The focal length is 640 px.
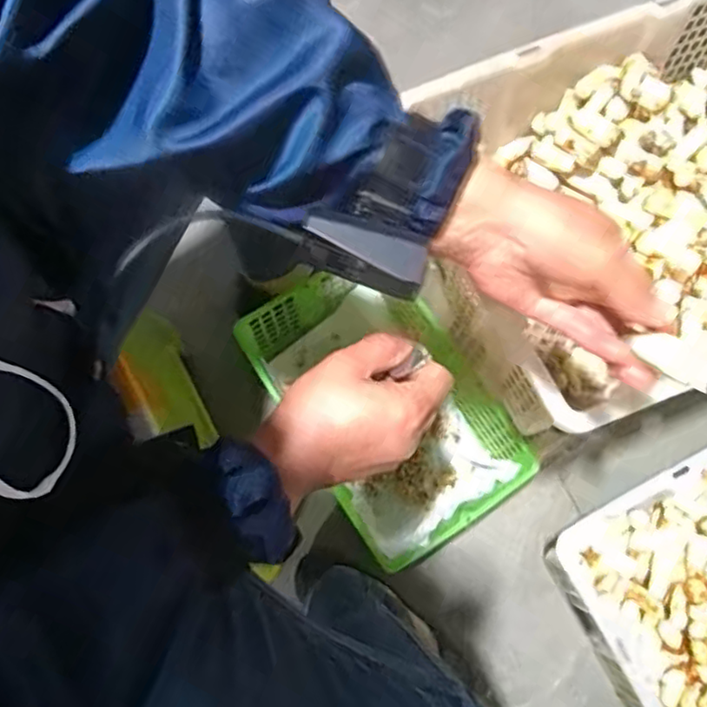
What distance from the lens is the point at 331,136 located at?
330 mm

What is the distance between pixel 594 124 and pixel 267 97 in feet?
1.564

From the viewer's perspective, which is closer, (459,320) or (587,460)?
(459,320)

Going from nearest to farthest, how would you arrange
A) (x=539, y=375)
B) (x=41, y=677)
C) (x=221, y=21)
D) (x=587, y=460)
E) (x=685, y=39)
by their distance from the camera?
(x=41, y=677)
(x=221, y=21)
(x=539, y=375)
(x=685, y=39)
(x=587, y=460)

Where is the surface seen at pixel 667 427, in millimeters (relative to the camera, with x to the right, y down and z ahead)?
(413, 98, 845)

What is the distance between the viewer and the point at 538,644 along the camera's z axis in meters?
0.755

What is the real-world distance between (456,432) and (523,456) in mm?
111

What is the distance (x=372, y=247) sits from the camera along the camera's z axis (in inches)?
13.53

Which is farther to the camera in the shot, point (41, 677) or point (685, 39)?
point (685, 39)

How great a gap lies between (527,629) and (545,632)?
2.1cm

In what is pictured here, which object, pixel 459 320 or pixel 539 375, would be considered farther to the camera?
pixel 459 320

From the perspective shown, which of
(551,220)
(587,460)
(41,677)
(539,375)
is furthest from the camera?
(587,460)

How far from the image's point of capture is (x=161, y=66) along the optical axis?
0.301 metres

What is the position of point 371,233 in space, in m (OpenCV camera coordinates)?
(0.010, -0.064, 0.345)

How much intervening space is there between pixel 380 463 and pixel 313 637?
10.7cm

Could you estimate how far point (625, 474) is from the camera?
82.1 cm

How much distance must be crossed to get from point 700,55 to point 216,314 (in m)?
0.705

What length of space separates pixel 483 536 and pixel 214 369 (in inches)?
18.24

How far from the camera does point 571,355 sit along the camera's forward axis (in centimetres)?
68.1

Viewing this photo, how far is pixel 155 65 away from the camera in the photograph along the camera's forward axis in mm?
300

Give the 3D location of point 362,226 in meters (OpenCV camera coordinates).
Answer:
(0.005, -0.069, 0.348)

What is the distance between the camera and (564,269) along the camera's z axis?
1.214 feet

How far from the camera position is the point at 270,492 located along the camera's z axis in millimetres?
336
